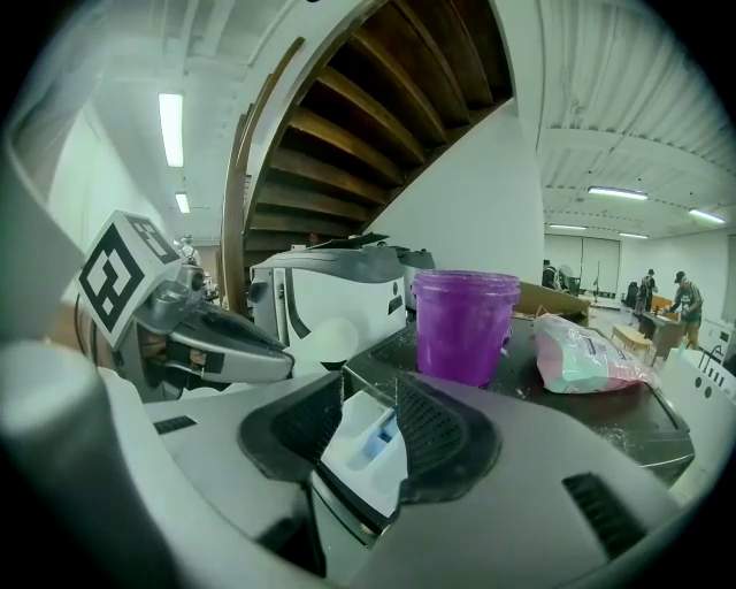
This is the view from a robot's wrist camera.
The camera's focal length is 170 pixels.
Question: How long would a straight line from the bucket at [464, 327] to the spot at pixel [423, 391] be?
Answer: It's about 155 millimetres.

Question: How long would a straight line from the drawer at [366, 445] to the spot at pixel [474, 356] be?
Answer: It's about 198 millimetres.

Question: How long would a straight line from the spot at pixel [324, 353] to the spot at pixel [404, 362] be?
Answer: It's about 188 millimetres.

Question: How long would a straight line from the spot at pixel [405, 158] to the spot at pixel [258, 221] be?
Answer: It's about 1340 millimetres.

